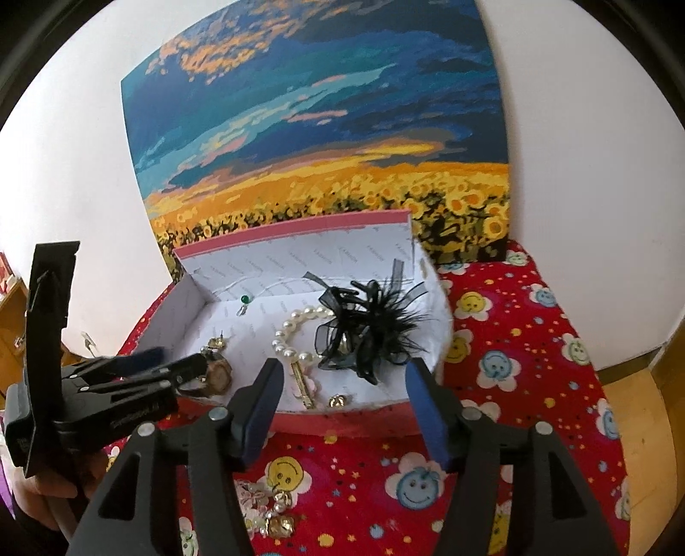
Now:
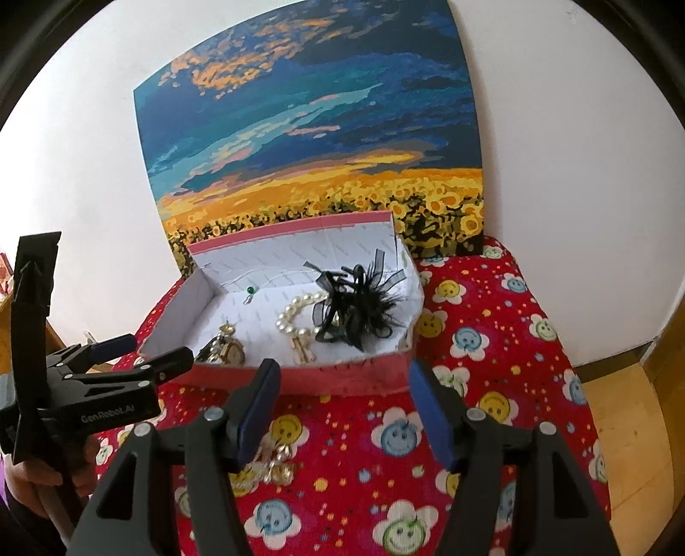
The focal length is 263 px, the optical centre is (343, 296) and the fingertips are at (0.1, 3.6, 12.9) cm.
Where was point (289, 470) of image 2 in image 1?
[289, 523]
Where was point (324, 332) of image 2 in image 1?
[328, 360]
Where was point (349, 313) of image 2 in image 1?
[361, 338]
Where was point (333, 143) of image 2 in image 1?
[340, 130]
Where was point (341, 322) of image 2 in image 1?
[350, 348]
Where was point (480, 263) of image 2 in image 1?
[505, 271]
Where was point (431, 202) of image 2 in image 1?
[452, 200]
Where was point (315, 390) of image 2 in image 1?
[319, 429]
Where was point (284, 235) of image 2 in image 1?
[282, 237]
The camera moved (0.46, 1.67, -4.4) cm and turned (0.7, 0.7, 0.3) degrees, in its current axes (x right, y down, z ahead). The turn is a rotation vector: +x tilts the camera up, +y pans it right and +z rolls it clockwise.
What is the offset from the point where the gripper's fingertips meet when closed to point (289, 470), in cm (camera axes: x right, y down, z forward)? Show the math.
In image 1: (289, 523)
Lens distortion: too large to triangulate
Depth: about 15.9 cm
Right of the camera: about -3.9 cm
Down from the camera: about 12.8 cm
Offset = (right, down, depth) - fingertips = (-3.9, 12.8, 15.9) - (0.1, 3.6, 12.9) = (-4.0, 9.2, 3.0) cm
Between the fingers? no
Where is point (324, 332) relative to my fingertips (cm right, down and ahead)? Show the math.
In image 1: (328, 360)
Lens distortion: small
Without the rotation = (328, 360) rotated by (-0.7, -0.7, -0.3) degrees = (325, 364)
Parallax in y = 364 - 332 = 32 px
Pixels from centre = 364 - 296 = 68 px
Depth = (focal length * move down - pixels from centre * move ahead) / parallax = (263 * 1.67 - 68 * (-4.4)) / 32 = (439.21 - (-299.2)) / 32 = 738.41 / 32 = 23.1 cm
Right of the camera = (x - centre x) * depth / focal length = (324 - 343) * 23.1 / 263 = -1.7 cm
Down from the camera = (y - centre y) * depth / focal length = (332 - 296) * 23.1 / 263 = 3.2 cm
Offset = (right, down, depth) - fingertips = (-1.7, 3.2, 23.1) - (0.1, 3.6, 12.9) = (-1.8, -0.4, 10.2) cm
Between the fingers? no
